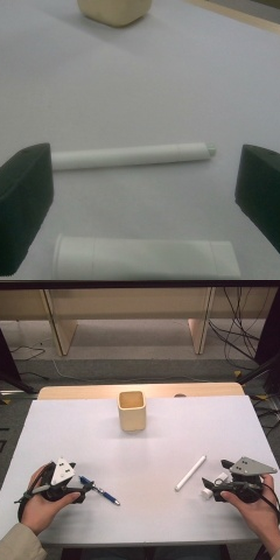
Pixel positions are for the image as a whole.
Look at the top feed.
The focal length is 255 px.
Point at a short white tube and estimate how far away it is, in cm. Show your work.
Pixel: (146, 259)
Edges: (54, 257), (235, 257)
Apparent span = 235 - 54 = 181 px
True span: about 8.7 cm
Depth = focal length * true span / apparent span = 255 * 8.7 / 181 = 12.3 cm
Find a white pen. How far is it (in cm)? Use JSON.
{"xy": [132, 155], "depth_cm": 18.5}
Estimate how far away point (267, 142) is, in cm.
20.8
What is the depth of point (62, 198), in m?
0.164
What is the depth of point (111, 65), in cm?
26.9
